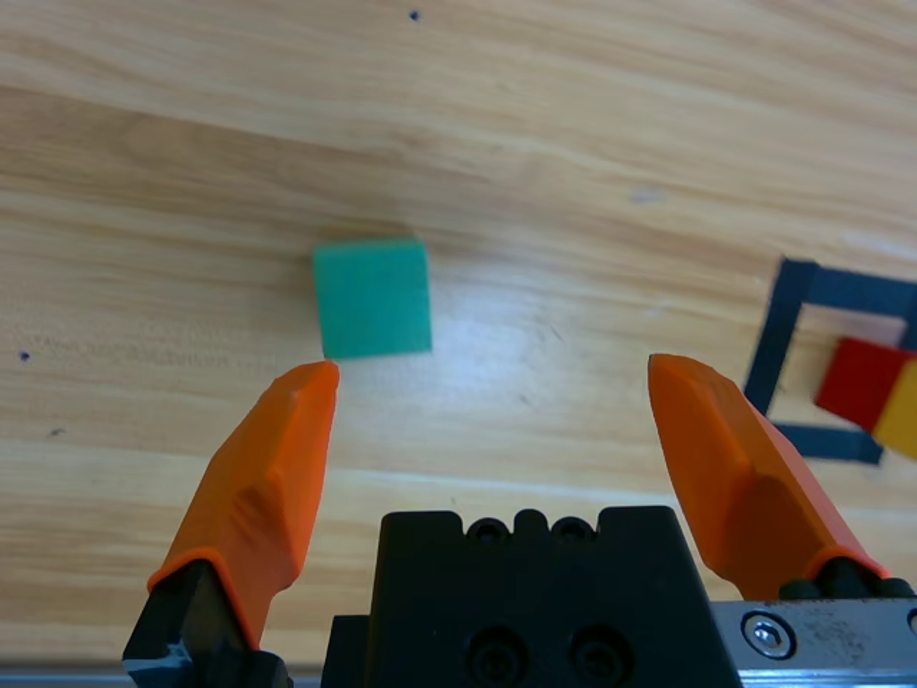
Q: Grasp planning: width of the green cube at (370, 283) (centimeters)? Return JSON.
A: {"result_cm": 3.9}
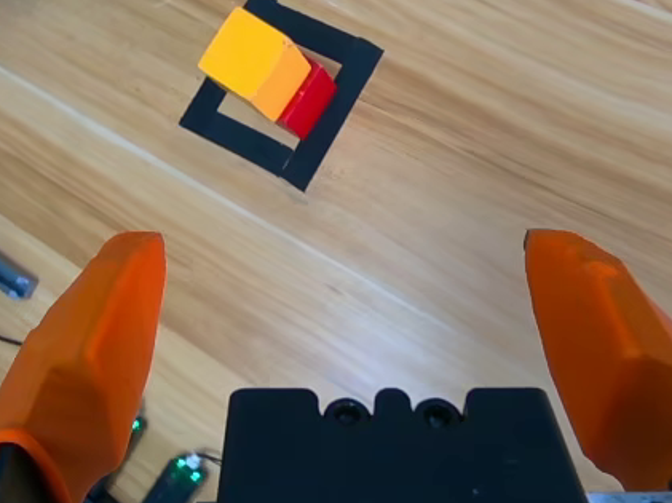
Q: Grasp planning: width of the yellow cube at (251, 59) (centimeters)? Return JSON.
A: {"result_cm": 5.1}
